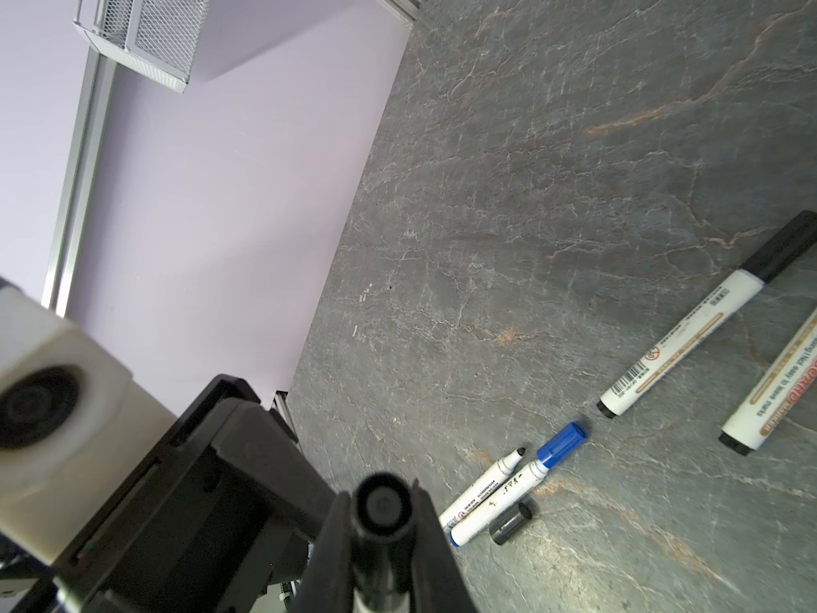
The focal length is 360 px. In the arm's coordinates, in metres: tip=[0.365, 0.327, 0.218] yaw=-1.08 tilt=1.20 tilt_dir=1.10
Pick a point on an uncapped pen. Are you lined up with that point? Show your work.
Uncapped pen: pixel (481, 484)
Going straight down, the gripper lands at: (674, 488)
Error right in the picture ~ -0.127 m
Error up in the picture ~ 0.000 m
Picture right, in the arm's axes = (cos(yaw), sin(yaw)) = (cos(-1.08), sin(-1.08)) = (0.471, -0.882)
Picture up, in the arm's axes = (-sin(yaw), cos(yaw)) = (0.882, 0.471)
Move = error right * picture right + error up * picture up = -0.127 * (0.471, -0.882) + 0.000 * (0.882, 0.471) = (-0.060, 0.112) m
Goal = tip + move = (0.365, 0.327) + (-0.060, 0.112) = (0.305, 0.439) m
Distance to move = sqrt((-0.060)**2 + 0.112**2) = 0.127 m
Lined up (within 0.02 m)? 0.127 >= 0.02, so no
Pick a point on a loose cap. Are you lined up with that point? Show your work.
Loose cap: pixel (511, 521)
Going straight down, the gripper lands at: (674, 488)
Error right in the picture ~ -0.103 m
Error up in the picture ~ -0.023 m
Picture right, in the arm's axes = (cos(yaw), sin(yaw)) = (cos(-1.08), sin(-1.08)) = (0.471, -0.882)
Picture up, in the arm's axes = (-sin(yaw), cos(yaw)) = (0.882, 0.471)
Move = error right * picture right + error up * picture up = -0.103 * (0.471, -0.882) + (-0.023) * (0.882, 0.471) = (-0.069, 0.080) m
Goal = tip + move = (0.365, 0.327) + (-0.069, 0.080) = (0.296, 0.407) m
Distance to move = sqrt((-0.069)**2 + 0.080**2) = 0.106 m
Lined up (within 0.02 m)? 0.106 >= 0.02, so no
